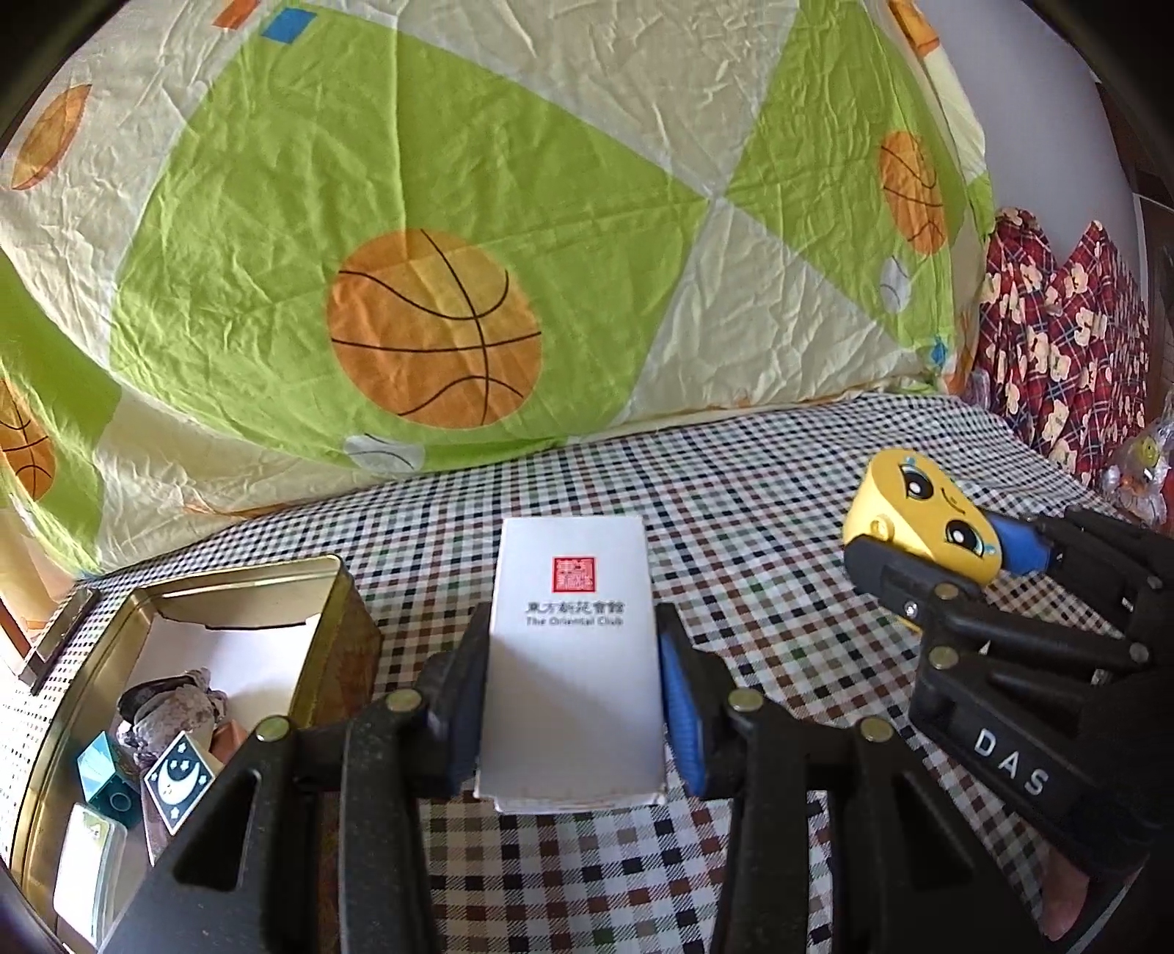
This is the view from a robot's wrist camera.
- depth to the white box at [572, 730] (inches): 3
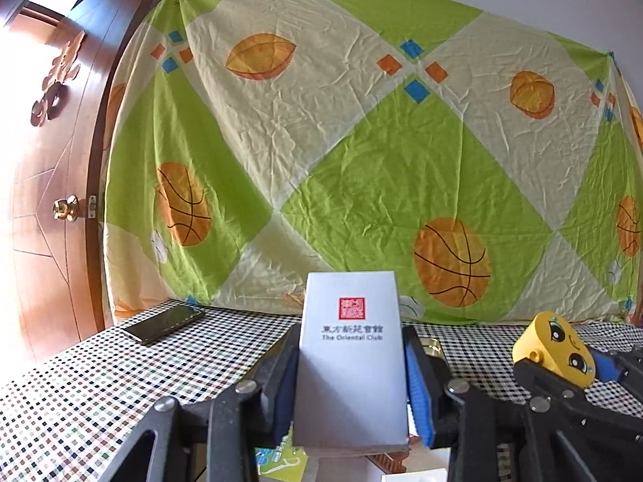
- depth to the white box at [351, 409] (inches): 3
